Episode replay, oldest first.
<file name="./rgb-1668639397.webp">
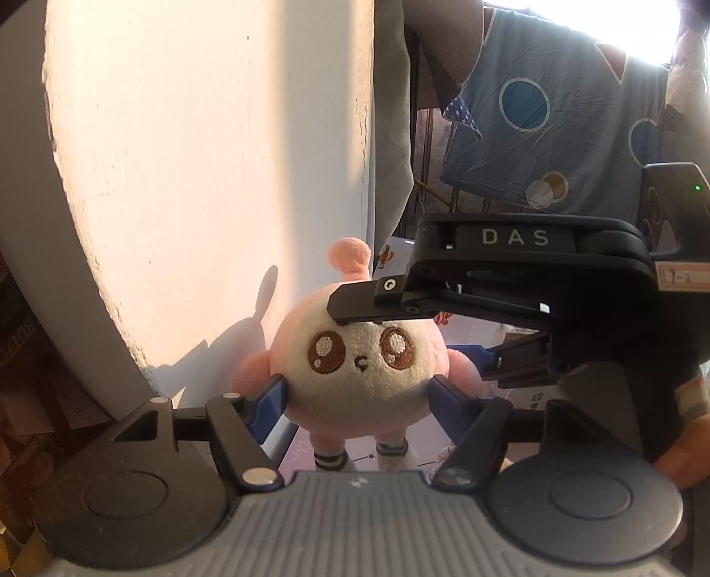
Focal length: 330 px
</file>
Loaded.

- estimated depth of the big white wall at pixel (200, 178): 12 centimetres
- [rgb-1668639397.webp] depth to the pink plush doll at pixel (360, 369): 14 centimetres
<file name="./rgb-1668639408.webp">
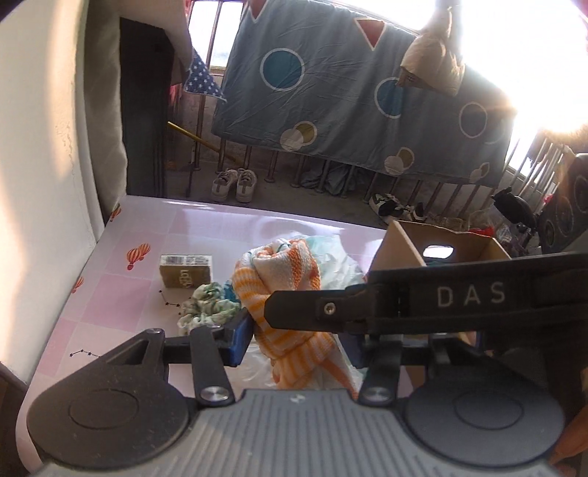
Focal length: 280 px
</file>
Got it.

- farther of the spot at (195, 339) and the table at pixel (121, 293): The table at pixel (121, 293)
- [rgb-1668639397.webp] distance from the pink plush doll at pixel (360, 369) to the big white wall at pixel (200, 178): 11 centimetres
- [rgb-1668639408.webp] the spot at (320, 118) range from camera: 122 centimetres
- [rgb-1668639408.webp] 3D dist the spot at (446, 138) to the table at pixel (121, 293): 155 centimetres
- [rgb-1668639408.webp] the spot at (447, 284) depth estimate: 7 centimetres
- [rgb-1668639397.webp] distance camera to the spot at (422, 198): 139 centimetres
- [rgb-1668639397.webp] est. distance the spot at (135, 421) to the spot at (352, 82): 26 centimetres
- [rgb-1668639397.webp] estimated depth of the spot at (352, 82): 22 centimetres
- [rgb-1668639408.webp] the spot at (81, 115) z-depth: 26 centimetres
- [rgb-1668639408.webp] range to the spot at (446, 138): 124 centimetres
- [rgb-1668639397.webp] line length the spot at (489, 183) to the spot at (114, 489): 139 centimetres
